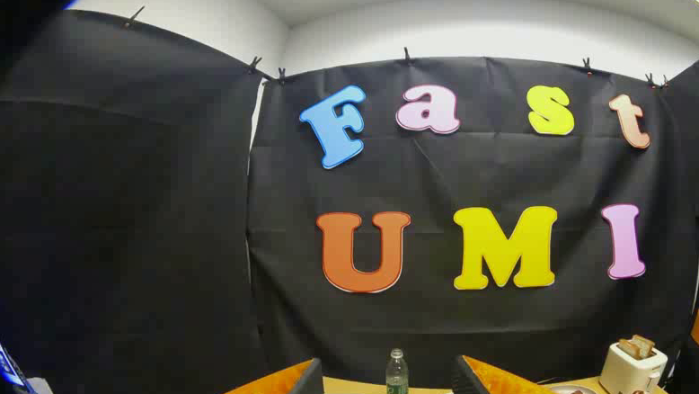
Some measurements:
Operator: At which pixel can you see a small bottle, and how far away, in metres? Not visible? Then just say "missing".
Robot: x=396, y=376, 0.545m
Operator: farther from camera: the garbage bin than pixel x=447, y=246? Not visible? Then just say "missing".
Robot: missing
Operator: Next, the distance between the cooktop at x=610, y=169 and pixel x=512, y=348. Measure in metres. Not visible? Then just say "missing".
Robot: missing
